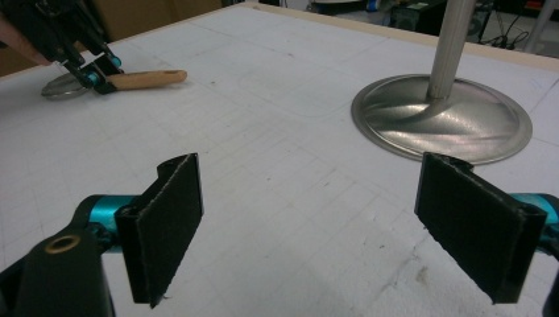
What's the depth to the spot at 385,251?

About 16.9 centimeters.

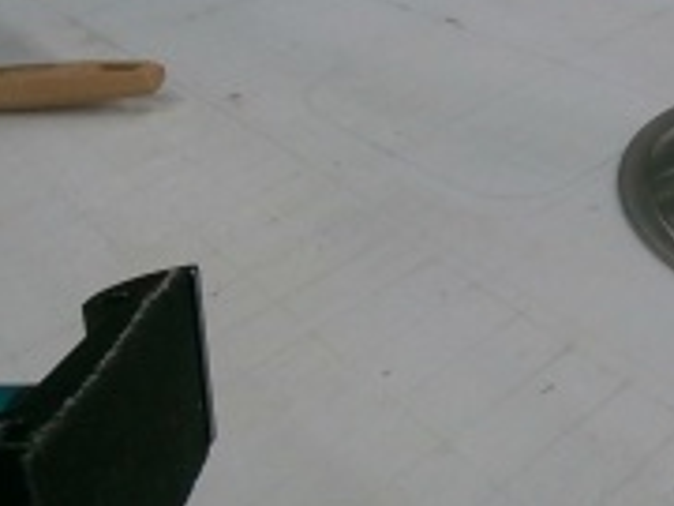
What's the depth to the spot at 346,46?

About 40.7 centimeters.

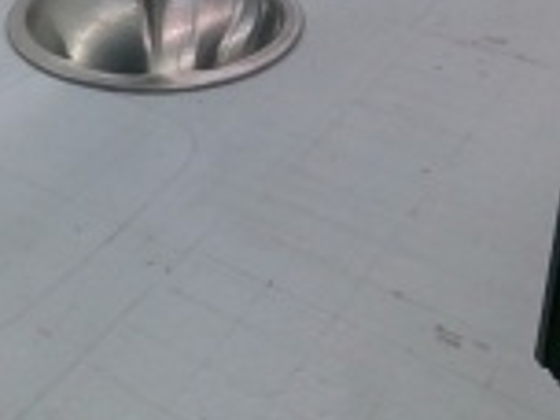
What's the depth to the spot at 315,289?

About 26.5 centimeters.

